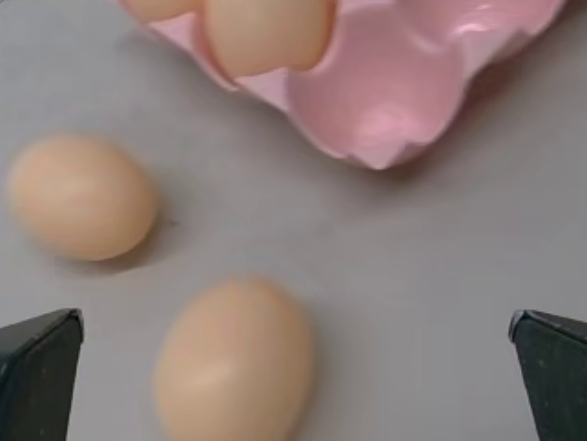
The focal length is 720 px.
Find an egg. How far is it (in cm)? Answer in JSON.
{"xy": [236, 367], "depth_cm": 16.3}
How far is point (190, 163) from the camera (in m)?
0.24
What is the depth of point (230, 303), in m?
0.17
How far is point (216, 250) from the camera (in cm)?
21.9
